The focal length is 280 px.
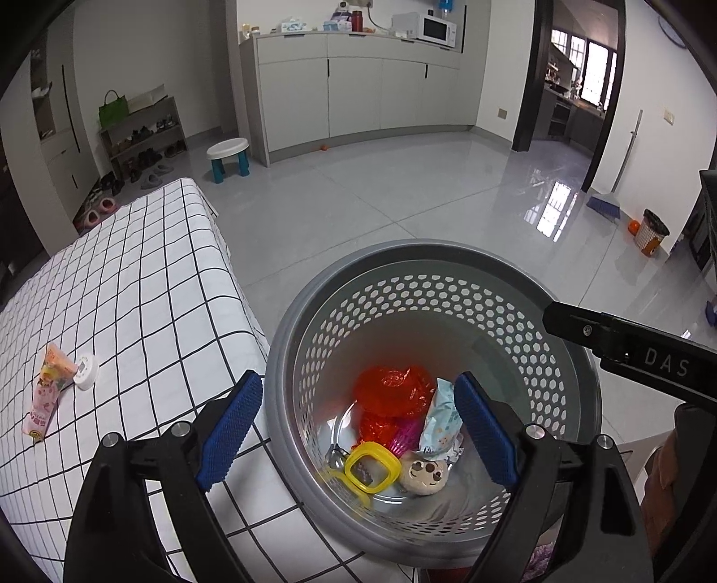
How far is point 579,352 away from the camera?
18.2 centimetres

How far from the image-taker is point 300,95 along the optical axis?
48.68 inches

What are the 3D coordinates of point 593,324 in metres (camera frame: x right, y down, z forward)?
(0.112, 0.012, 0.096)

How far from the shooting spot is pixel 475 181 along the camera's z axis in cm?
139.3

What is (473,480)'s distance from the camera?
0.970ft

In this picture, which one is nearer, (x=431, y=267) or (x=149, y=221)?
(x=431, y=267)

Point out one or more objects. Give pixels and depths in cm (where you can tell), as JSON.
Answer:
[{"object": "checked tablecloth", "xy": [134, 287], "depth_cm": 24.3}, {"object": "grey basket", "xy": [403, 250], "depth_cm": 24.5}, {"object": "pink pouch", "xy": [45, 396]}]

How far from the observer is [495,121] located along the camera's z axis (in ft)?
6.493

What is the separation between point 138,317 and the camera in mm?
216

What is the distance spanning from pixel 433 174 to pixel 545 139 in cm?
297.3

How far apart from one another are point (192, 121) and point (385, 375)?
304.9 centimetres

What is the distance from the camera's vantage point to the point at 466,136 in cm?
206.5

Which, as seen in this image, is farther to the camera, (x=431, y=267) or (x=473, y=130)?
(x=473, y=130)

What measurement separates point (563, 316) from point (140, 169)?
299.6cm

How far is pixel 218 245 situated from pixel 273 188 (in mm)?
1131

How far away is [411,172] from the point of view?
140.4 cm

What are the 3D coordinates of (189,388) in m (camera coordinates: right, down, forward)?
(-0.130, 0.068, 0.175)

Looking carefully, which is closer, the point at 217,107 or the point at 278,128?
the point at 278,128
